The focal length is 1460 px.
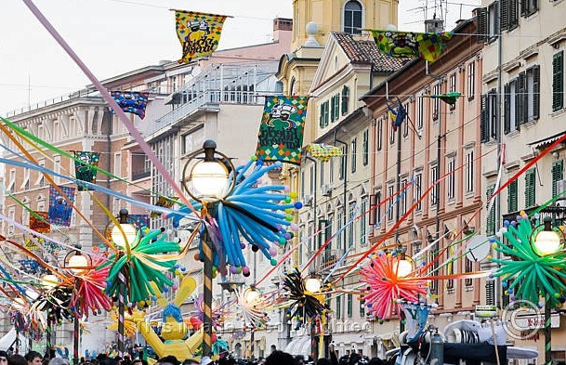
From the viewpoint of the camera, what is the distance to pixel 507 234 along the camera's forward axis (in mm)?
29315

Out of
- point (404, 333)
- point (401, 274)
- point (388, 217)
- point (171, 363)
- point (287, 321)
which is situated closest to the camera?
point (171, 363)

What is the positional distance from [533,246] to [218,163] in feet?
42.4

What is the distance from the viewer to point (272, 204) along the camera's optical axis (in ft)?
57.0

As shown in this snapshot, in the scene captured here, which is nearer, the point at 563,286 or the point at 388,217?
the point at 563,286

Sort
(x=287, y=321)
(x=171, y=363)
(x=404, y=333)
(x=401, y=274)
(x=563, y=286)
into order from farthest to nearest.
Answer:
(x=287, y=321) > (x=401, y=274) > (x=563, y=286) > (x=404, y=333) > (x=171, y=363)

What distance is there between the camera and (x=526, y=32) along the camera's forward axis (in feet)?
135

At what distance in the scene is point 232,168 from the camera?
17272 mm

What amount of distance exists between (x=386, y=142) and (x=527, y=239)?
102 ft

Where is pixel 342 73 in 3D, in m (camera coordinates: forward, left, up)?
(66.62, -2.71, 4.95)

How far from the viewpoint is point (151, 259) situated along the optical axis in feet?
79.9

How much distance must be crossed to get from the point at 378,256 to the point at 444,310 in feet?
38.2

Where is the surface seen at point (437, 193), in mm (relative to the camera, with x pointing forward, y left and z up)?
(51721, -5441, -392)

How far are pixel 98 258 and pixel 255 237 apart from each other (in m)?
14.3

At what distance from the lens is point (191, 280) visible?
2236cm

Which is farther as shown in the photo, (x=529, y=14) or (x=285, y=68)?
(x=285, y=68)

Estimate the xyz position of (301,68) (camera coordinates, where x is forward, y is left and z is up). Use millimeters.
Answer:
(76139, -969, 5955)

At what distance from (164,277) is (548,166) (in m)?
17.5

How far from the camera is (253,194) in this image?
57.0 ft

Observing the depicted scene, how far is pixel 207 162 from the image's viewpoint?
16813 millimetres

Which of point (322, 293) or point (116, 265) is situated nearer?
point (116, 265)

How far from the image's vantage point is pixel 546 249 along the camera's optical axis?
2822 cm

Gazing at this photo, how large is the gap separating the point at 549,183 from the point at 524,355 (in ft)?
54.4
